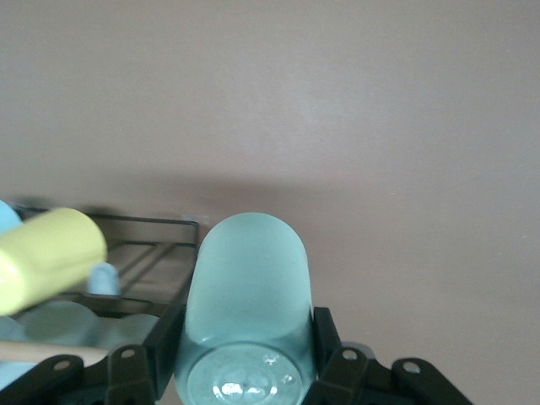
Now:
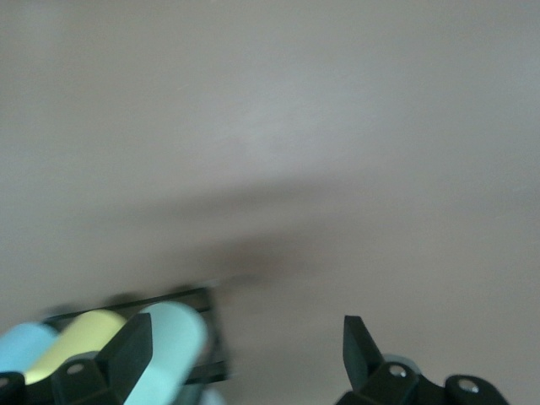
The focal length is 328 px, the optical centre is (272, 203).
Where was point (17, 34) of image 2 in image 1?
out of view
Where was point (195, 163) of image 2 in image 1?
[223, 83]
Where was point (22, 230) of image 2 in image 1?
[11, 101]
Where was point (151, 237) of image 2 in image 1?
[152, 151]
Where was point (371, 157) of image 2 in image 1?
[412, 135]
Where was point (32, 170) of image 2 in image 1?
[40, 37]
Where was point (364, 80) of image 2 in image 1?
[430, 49]
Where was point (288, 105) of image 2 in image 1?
[342, 51]
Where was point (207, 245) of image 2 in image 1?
[211, 177]
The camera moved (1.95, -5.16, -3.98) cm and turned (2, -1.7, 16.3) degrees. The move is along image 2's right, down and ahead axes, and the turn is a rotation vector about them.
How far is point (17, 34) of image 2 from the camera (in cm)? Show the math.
Match in image 1: out of view, so can't triangulate
Depth ≈ 38.5 cm
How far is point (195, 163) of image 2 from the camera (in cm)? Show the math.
Match in image 1: (223, 83)
Lens distortion: small
Corrected for the turn = (223, 83) rotated by (-2, 1.7, -16.3) degrees = (204, 113)
Parallax in y = 113 - 163 = -50 px
Pixels from centre = 113 - 203 = -90 px
Depth = (focal length × move down - pixels from centre × move ahead) / parallax = (328 × (-5.16) - (-90) × (-3.98)) / (-50) = (-1692.48 - 358.2) / (-50) = -2050.68 / (-50) = 41.0 cm
